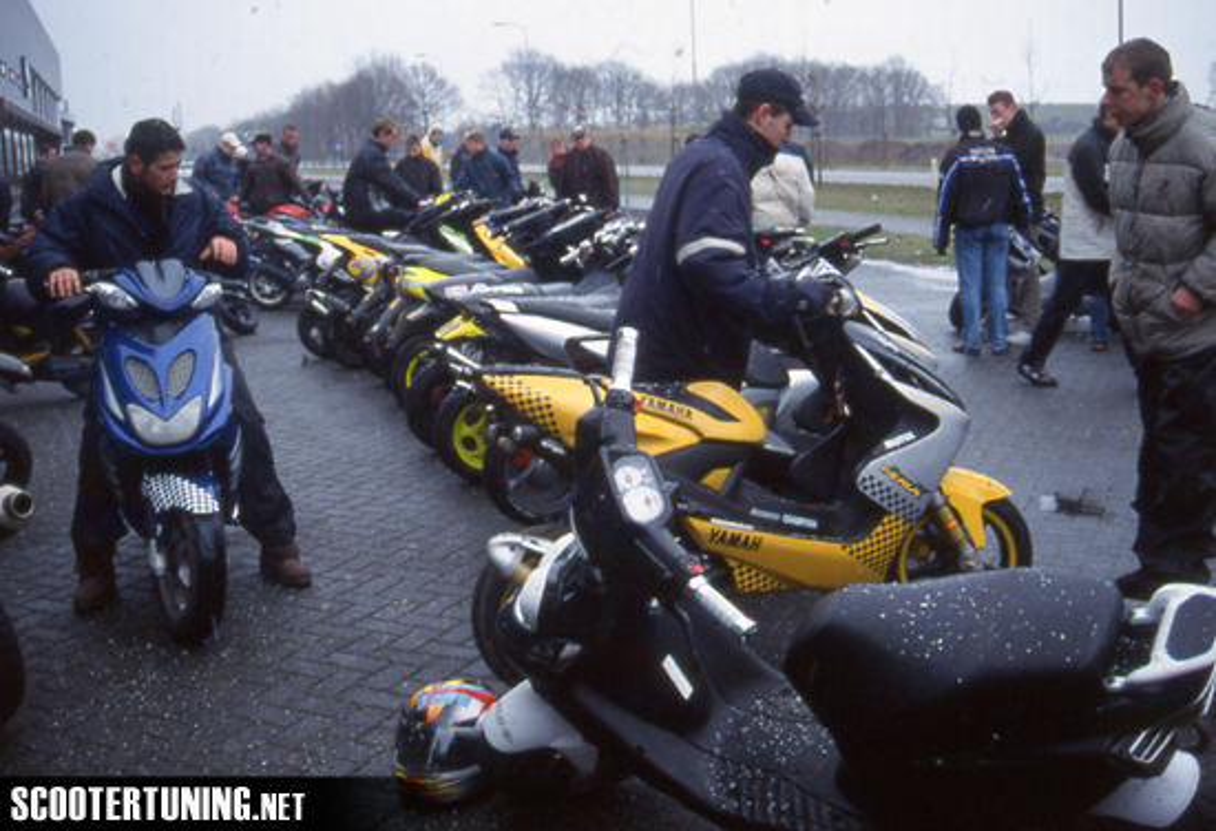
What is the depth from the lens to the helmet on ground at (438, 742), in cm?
298.2
